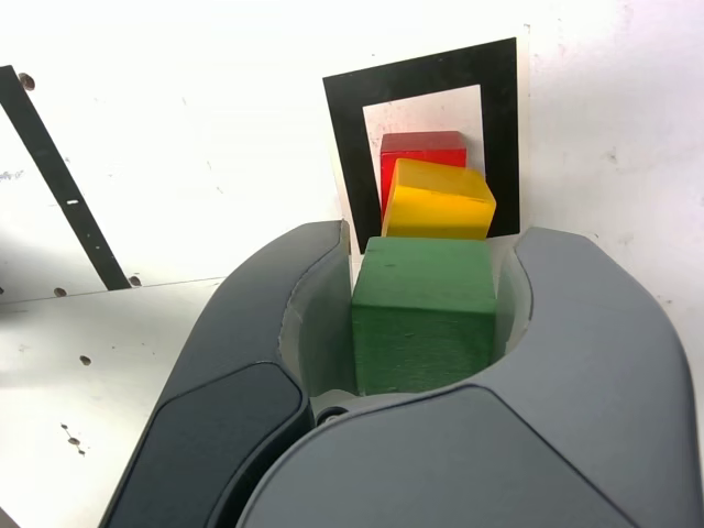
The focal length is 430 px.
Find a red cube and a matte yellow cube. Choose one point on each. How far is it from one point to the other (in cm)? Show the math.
Red cube: pixel (436, 147), depth: about 20.4 cm
Matte yellow cube: pixel (438, 200), depth: about 16.9 cm
Difference across the image: about 3.1 cm
Depth difference = 20.4 - 16.9 = 3.5 cm
Distance = sqrt(difference across the image^2 + depth difference^2) = sqrt(3.1^2 + 3.5^2) = 4.7 cm
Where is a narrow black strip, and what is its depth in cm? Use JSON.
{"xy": [20, 110], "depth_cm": 25.2}
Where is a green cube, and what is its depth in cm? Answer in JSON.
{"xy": [429, 345], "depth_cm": 12.2}
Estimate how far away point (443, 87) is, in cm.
22.2
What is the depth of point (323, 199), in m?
0.260
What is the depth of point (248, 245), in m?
0.281
